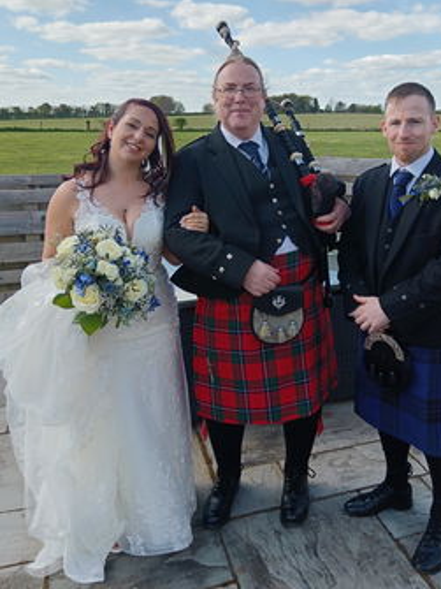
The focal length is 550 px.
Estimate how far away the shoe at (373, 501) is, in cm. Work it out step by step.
Opposite edges: (343, 504), (412, 494)
True span across the view ≈ 29.0 cm
Span in pixels = √((412 − 343)² + (504 − 494)²) = 70 px
Depth = focal length × true span / span in pixels = 550 × 29.0 / 70 = 227.9 cm
